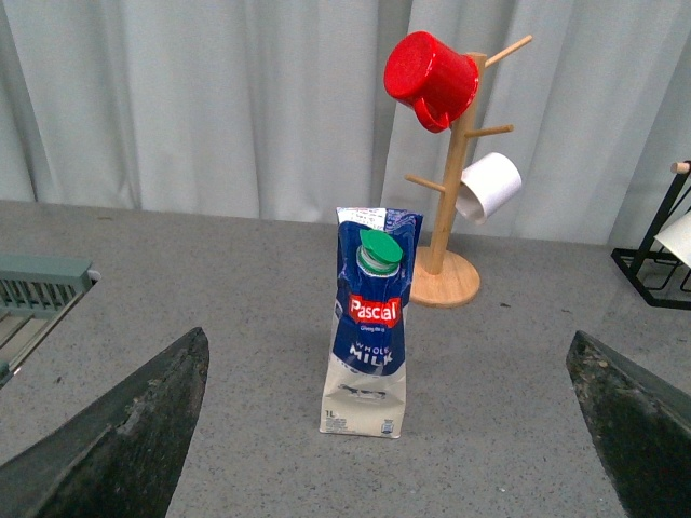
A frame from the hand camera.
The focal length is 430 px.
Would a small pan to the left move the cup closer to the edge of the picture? yes
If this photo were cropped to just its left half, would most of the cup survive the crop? no
